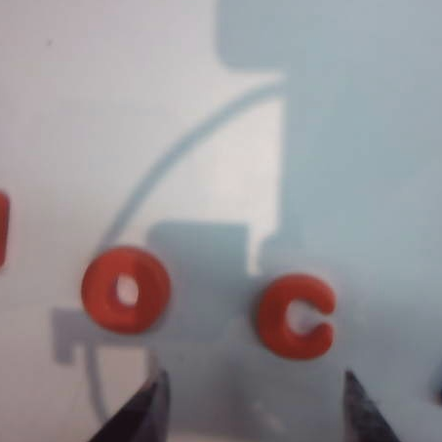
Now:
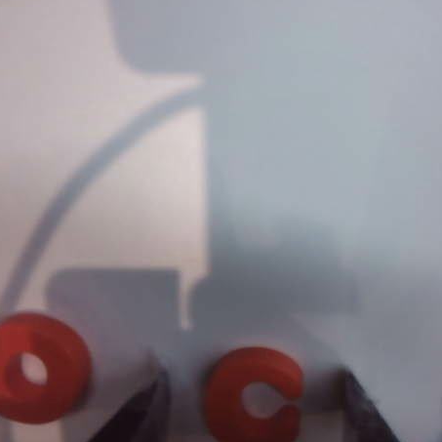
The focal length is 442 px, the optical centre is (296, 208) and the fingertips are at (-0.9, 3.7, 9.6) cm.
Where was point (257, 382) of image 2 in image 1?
[299, 298]
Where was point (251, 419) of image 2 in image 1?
[292, 334]
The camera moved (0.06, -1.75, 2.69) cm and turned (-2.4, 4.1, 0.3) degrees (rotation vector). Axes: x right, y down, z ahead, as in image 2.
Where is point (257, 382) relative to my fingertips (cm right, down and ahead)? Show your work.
Same point in image 1: (299, 298)
Lens distortion: small
Without the rotation = (299, 298) rotated by (2.4, -4.1, -0.3) degrees = (268, 279)
Disparity in y = 279 − 382 = -103 px
Pixels from centre = 279 − 208 = 71 px
Depth = (focal length × move down − pixels from centre × move ahead) / disparity = (442 × (-1.75) − 71 × 2.69) / (-103) = (-773.5 − 190.99) / (-103) = -964.49 / (-103) = 9.4 cm
Right of the camera = (x − centre x) × depth / focal length = (257 − 296) × 9.4 / 442 = -0.8 cm
Down from the camera = (y − centre y) × depth / focal length = (382 − 208) × 9.4 / 442 = 3.7 cm
From the fingertips = (right, down, depth) − fingertips = (-0.8, 3.7, 9.4) − (-0.9, 3.7, 9.6) = (0.1, 0.0, -0.2) cm
Is that point where the fingertips would close? yes
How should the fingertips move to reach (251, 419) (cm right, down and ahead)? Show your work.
Same point in image 1: (292, 334)
Lens distortion: small
Without the rotation = (292, 334) rotated by (2.4, -4.1, -0.3) degrees = (261, 315)
Disparity in y = 315 − 419 = -104 px
Pixels from centre = 315 − 208 = 107 px
Depth = (focal length × move down − pixels from centre × move ahead) / disparity = (442 × (-1.75) − 107 × 2.69) / (-104) = (-773.5 − 287.83) / (-104) = -1061.33 / (-104) = 10.2 cm
Right of the camera = (x − centre x) × depth / focal length = (251 − 296) × 10.2 / 442 = -1.0 cm
Down from the camera = (y − centre y) × depth / focal length = (419 − 208) × 10.2 / 442 = 4.9 cm
From the fingertips = (right, down, depth) − fingertips = (-1.0, 4.9, 10.2) − (-0.9, 3.7, 9.6) = (-0.1, 1.2, 0.6) cm
Is that point where the fingertips would close? maybe
